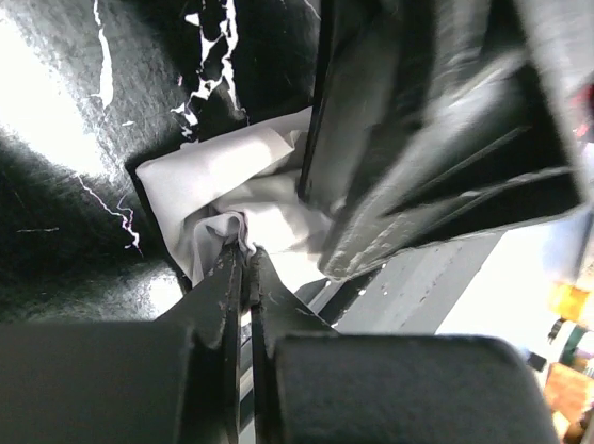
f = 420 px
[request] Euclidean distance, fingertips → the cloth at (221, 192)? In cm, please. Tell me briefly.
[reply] Around 2.7 centimetres to the cloth at (221, 192).
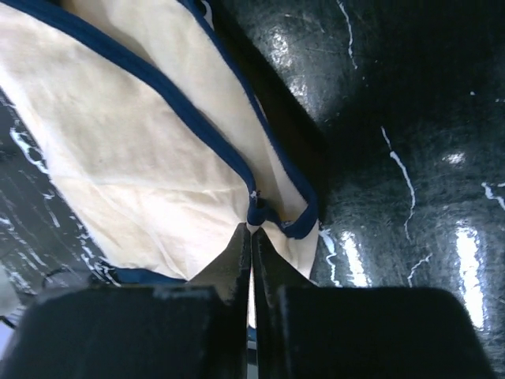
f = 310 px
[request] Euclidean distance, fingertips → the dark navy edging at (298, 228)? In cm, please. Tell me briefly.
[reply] Around 2.6 centimetres to the dark navy edging at (298, 228).
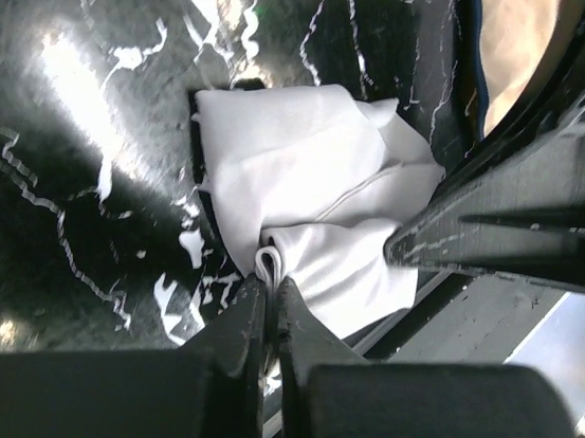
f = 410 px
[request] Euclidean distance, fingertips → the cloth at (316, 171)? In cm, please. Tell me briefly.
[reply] Around 4.3 centimetres to the cloth at (316, 171).
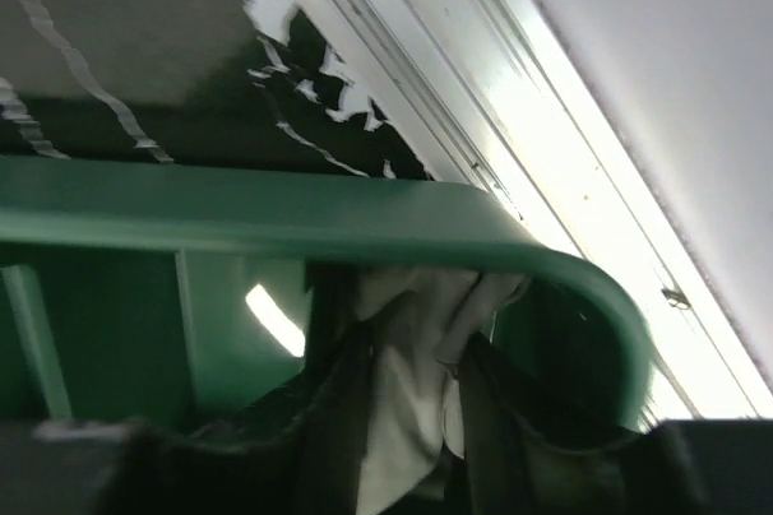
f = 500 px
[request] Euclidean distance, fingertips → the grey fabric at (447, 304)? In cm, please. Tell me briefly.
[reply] Around 1.6 centimetres to the grey fabric at (447, 304).
